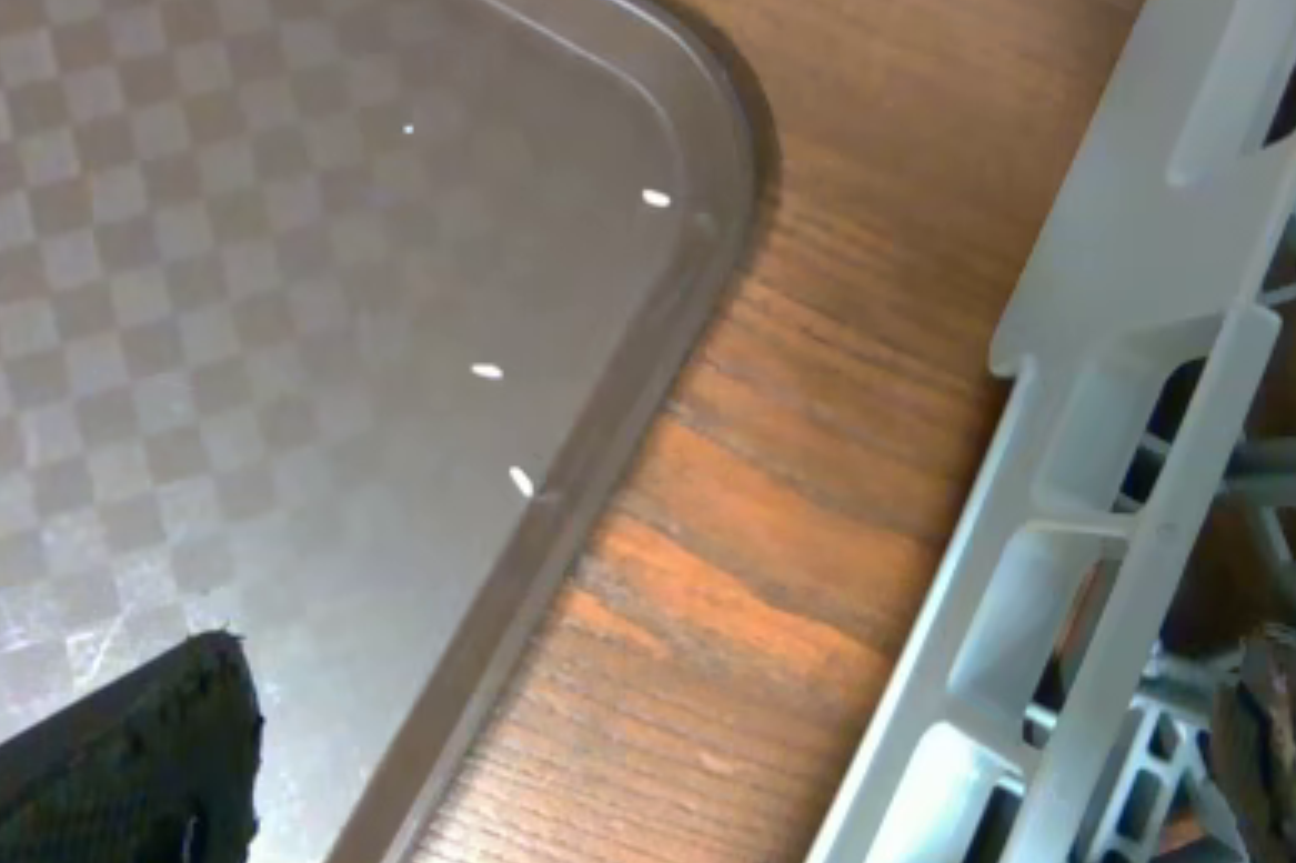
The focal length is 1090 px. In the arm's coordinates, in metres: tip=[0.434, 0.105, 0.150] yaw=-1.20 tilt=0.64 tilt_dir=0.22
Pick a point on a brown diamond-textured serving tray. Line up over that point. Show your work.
Brown diamond-textured serving tray: at (211, 184)
Going straight down, the gripper lands at: (650, 617)
Offset right in the picture ≈ -0.103 m
Offset up in the picture ≈ 0.097 m
Picture right, in the arm's axes = (cos(yaw), sin(yaw)) = (cos(-1.20), sin(-1.20)) = (0.362, -0.932)
Picture up, in the arm's axes = (-sin(yaw), cos(yaw)) = (0.932, 0.362)
Move = offset right × picture right + offset up × picture up = -0.103 × (0.362, -0.932) + 0.097 × (0.932, 0.362) = (0.053, 0.131) m
Target = tip + move = (0.434, 0.105) + (0.053, 0.131) = (0.487, 0.236) m
Distance to move = √(0.053² + 0.131²) = 0.141 m
Lined up before moving (within 0.02 m)? 0.141 ≥ 0.02, so no
